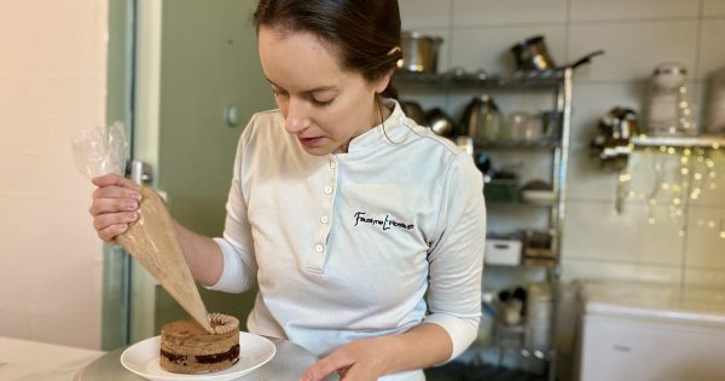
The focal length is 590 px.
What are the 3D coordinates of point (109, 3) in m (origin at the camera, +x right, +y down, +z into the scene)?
(-0.59, -0.43, 1.38)

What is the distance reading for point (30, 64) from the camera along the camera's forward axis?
134cm

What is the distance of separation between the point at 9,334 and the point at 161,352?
90cm

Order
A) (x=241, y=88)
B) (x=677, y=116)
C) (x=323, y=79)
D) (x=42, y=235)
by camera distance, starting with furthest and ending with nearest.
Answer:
(x=677, y=116)
(x=241, y=88)
(x=42, y=235)
(x=323, y=79)

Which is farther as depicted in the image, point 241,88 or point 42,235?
point 241,88

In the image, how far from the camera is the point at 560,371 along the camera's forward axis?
8.16 ft

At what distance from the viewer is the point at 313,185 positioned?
872 millimetres

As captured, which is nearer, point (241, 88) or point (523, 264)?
point (241, 88)

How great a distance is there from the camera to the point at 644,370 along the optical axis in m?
1.96

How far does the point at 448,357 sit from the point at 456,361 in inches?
72.0

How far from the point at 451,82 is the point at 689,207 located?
3.46 feet

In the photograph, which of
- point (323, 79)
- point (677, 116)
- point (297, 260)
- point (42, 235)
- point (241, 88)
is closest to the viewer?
point (323, 79)

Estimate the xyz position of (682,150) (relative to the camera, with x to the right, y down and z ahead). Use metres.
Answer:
(1.24, -0.15, 2.31)

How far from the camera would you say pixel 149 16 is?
1.45 meters

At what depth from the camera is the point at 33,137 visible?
136 centimetres

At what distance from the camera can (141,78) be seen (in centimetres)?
147

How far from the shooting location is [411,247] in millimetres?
862

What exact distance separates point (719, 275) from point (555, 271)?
2.16ft

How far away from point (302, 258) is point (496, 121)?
1.65m

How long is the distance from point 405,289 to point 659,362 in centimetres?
146

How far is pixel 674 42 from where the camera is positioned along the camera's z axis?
7.52ft

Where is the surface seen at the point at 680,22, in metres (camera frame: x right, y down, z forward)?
(1.22, -0.64, 2.28)
